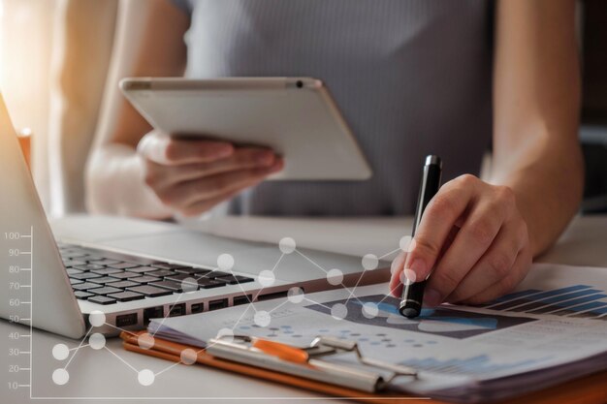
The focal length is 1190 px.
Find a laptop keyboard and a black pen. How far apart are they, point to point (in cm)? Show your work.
Laptop keyboard: pixel (133, 275), depth ≈ 86.9 cm
Black pen: pixel (422, 202), depth ≈ 89.4 cm
Offset across the image ≈ 22.0 cm
Depth offset = 89.4 − 86.9 = 2.5 cm
Straight-line distance = √(offset across the image² + depth offset²) = √(22.0² + 2.5²) = 22.1 cm
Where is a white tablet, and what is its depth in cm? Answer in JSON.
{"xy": [258, 120], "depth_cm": 112.8}
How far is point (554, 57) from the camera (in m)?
1.279
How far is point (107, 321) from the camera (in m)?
0.768
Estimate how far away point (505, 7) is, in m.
1.362
